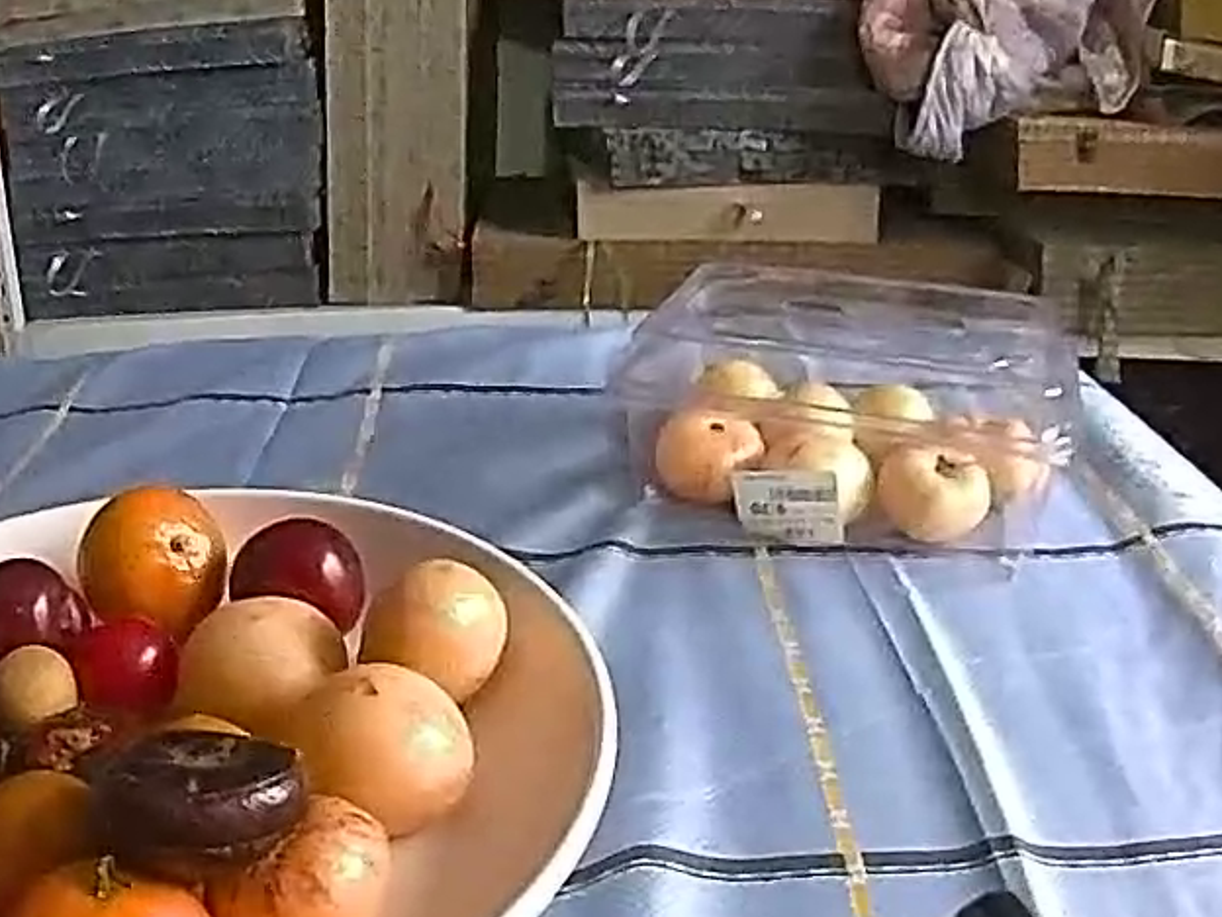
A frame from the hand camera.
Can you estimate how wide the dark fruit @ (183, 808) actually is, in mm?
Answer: 42 mm
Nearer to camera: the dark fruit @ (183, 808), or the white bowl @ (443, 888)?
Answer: the dark fruit
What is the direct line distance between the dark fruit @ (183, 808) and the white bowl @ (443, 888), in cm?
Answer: 6.9 cm
